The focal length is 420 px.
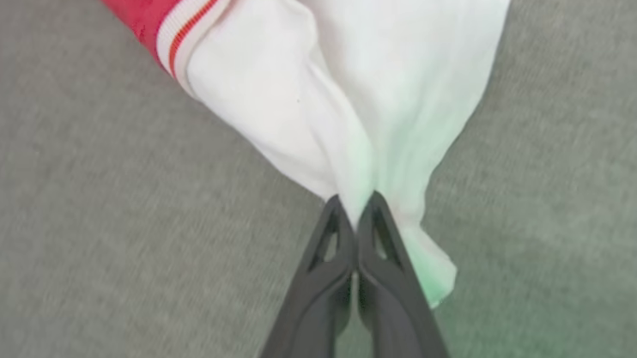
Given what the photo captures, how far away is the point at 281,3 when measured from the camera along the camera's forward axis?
0.379ft

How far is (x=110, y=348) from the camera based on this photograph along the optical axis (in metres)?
0.149

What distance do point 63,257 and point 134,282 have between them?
30 millimetres

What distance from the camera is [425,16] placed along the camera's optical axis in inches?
4.79

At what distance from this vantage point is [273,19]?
0.382 feet

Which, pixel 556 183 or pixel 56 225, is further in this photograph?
pixel 56 225

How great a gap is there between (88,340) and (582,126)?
0.177 meters

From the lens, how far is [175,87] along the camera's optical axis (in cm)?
16.3

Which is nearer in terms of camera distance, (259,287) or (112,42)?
(259,287)

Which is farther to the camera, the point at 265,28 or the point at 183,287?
the point at 183,287

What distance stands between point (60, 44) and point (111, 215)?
3.18 inches

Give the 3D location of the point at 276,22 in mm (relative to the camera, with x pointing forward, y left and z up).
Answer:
(116, 12, 44)

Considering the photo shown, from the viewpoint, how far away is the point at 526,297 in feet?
0.411

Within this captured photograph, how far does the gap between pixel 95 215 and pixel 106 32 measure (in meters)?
0.076

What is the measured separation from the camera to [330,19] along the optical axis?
0.126 meters

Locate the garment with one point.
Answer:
(389,45)

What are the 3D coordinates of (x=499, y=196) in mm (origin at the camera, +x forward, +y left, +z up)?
(132, -57, -5)

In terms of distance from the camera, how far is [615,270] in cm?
12.2
